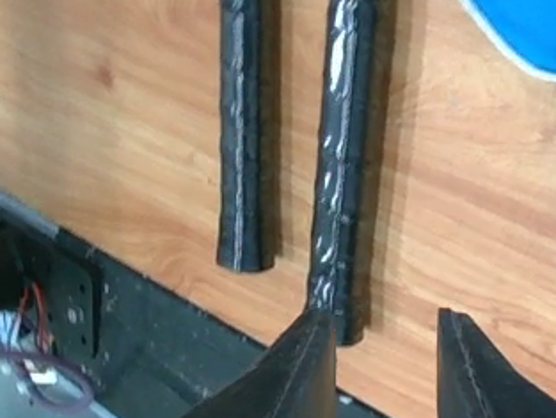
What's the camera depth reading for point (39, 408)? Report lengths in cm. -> The depth is 62.9 cm.
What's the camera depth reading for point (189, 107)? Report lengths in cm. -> The depth is 42.3 cm.
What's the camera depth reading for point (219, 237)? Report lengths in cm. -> The depth is 39.5 cm.
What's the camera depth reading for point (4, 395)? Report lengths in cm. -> The depth is 67.3 cm.
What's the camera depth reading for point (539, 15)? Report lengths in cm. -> The depth is 25.1 cm.
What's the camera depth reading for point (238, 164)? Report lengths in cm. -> The depth is 37.2 cm.
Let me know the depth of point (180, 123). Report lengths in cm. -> I'd estimate 43.1 cm.
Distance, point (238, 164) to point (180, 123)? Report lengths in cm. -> ~7.2 cm
